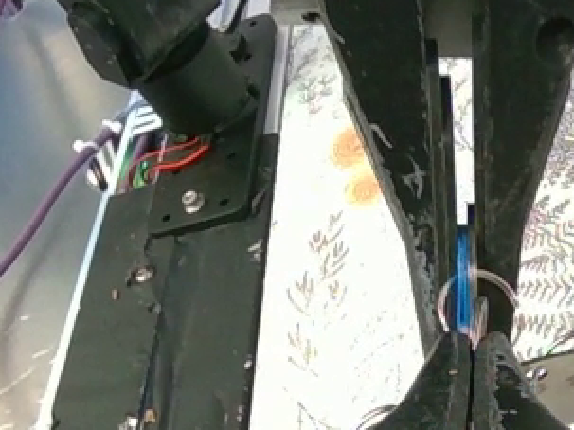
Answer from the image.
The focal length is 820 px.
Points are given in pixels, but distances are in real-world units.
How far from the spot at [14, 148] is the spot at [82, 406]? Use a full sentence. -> The distance separating the spot at [82, 406] and the spot at [14, 148] is roughly 10.8 inches.
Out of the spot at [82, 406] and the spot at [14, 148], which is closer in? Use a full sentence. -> When the spot at [82, 406] and the spot at [14, 148] are compared by distance to the camera, the closer is the spot at [82, 406].
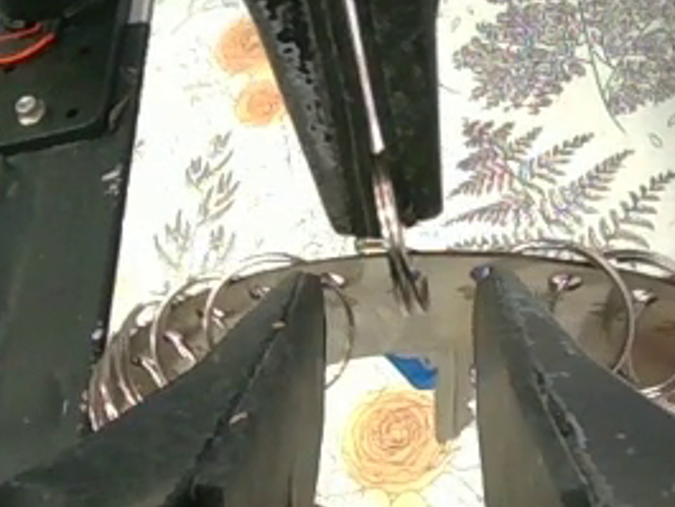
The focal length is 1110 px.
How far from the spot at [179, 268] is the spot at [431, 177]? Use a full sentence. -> The distance separating the spot at [431, 177] and the spot at [179, 268] is roughly 12.3 inches.
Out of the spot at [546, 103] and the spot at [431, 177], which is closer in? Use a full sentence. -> When the spot at [546, 103] and the spot at [431, 177] are compared by distance to the camera, the closer is the spot at [431, 177].
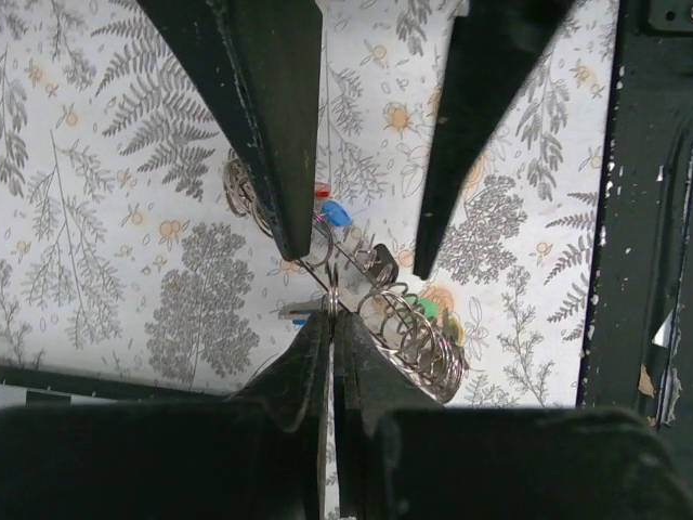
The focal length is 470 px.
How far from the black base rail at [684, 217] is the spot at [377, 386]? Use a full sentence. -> The distance separating the spot at [377, 386] and the black base rail at [684, 217] is roughly 14.2 inches.
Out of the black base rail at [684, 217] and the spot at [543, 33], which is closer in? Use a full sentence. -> When the black base rail at [684, 217] and the spot at [543, 33] are compared by distance to the camera, the closer is the spot at [543, 33].
